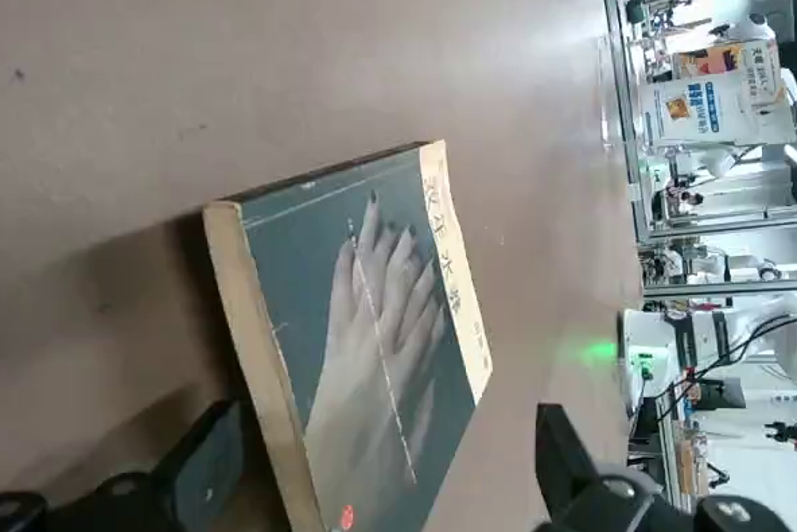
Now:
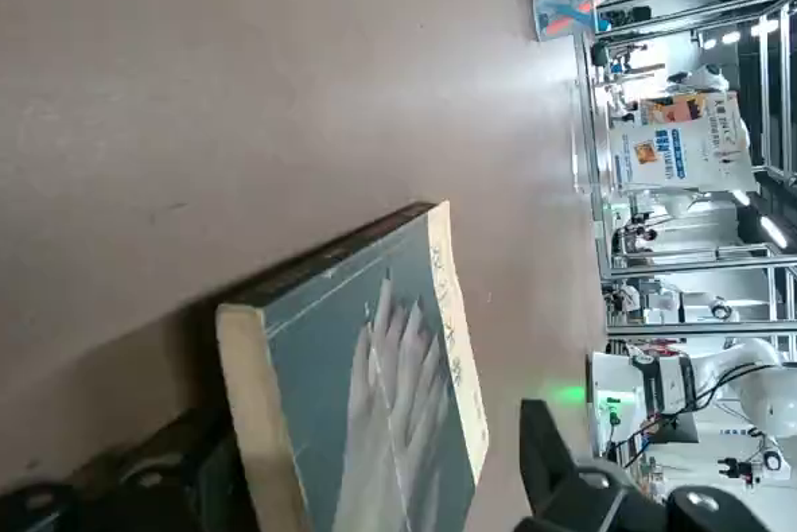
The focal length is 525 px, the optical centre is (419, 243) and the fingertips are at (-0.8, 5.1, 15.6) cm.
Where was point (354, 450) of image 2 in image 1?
[337, 343]
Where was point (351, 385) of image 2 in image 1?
[333, 288]
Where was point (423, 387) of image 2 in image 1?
[415, 305]
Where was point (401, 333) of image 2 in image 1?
[390, 253]
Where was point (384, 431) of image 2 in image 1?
[370, 334]
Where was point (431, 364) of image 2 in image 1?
[424, 286]
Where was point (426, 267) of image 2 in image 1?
[418, 198]
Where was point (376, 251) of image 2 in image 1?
[360, 173]
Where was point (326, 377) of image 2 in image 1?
[309, 273]
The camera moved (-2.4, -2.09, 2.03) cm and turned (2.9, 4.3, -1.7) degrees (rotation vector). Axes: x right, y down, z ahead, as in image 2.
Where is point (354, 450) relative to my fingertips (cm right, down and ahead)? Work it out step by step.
In image 1: (337, 343)
Lens distortion: small
Corrected for the turn = (337, 343) rotated by (-2.9, -4.3, 1.7) degrees = (292, 369)
Disparity in y = 369 - 450 = -81 px
Pixels from centre = 369 - 243 = 126 px
Depth = (focal length * move down - pixels from centre * move ahead) / disparity = (525 * (-2.09) - 126 * 2.03) / (-81) = (-1097.25 - 255.78) / (-81) = -1353.03 / (-81) = 16.7 cm
Right of the camera = (x - centre x) * depth / focal length = (354 - 419) * 16.7 / 525 = -2.1 cm
Down from the camera = (y - centre y) * depth / focal length = (450 - 243) * 16.7 / 525 = 6.6 cm
Offset = (right, down, depth) - fingertips = (-2.1, 6.6, 16.7) - (-0.8, 5.1, 15.6) = (-1.3, 1.5, 1.1) cm
Is that point where the fingertips would close? maybe
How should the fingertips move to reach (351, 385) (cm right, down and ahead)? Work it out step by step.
In image 1: (333, 288)
Lens distortion: small
Corrected for the turn = (333, 288) rotated by (-2.9, -4.3, 1.7) degrees = (290, 313)
Disparity in y = 313 - 385 = -72 px
Pixels from centre = 313 - 243 = 70 px
Depth = (focal length * move down - pixels from centre * move ahead) / disparity = (525 * (-2.09) - 70 * 2.03) / (-72) = (-1097.25 - 142.1) / (-72) = -1239.35 / (-72) = 17.2 cm
Right of the camera = (x - centre x) * depth / focal length = (351 - 419) * 17.2 / 525 = -2.2 cm
Down from the camera = (y - centre y) * depth / focal length = (385 - 243) * 17.2 / 525 = 4.7 cm
Offset = (right, down, depth) - fingertips = (-2.2, 4.7, 17.2) - (-0.8, 5.1, 15.6) = (-1.4, -0.4, 1.6) cm
Is that point where the fingertips would close? no
